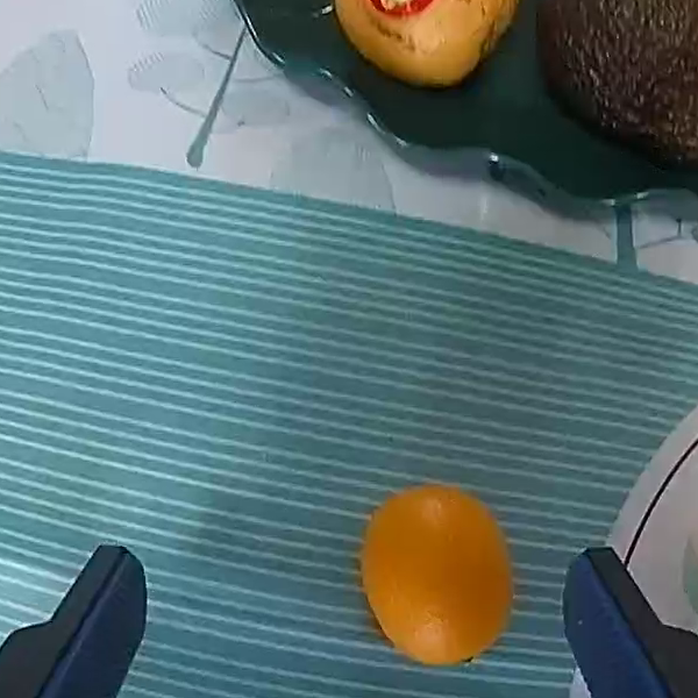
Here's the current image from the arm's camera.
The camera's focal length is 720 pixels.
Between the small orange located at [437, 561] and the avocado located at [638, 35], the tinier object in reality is the small orange.
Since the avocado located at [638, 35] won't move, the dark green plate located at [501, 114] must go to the right in the image to meet it.
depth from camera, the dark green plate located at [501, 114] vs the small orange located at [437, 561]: farther
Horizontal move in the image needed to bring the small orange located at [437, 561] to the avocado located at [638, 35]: right.
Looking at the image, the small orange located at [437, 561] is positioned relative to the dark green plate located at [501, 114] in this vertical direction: down.
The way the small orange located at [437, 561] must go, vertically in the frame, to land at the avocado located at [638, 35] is up.
